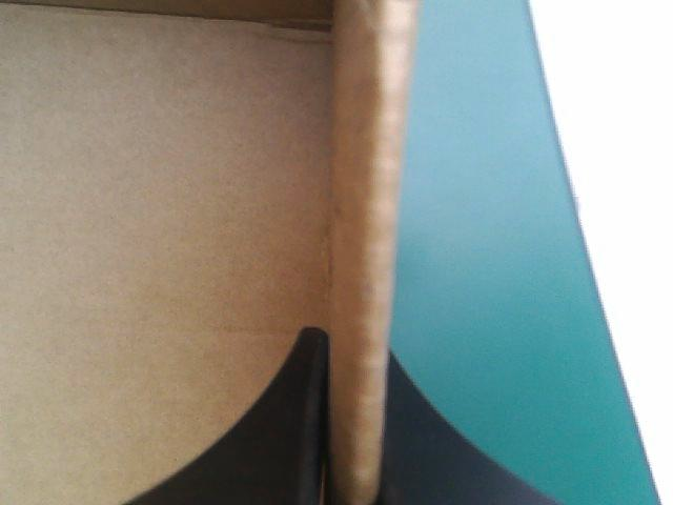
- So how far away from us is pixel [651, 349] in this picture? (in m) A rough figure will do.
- I'd say 0.20 m.
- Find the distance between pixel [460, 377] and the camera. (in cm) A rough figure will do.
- Approximately 19 cm.
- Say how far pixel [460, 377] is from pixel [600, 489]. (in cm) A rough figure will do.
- About 7 cm apart.
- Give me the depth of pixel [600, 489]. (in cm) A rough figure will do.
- Close to 20 cm.
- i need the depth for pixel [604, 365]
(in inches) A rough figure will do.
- The camera is 8 in from pixel [604, 365].
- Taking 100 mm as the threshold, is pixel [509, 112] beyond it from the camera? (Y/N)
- Y
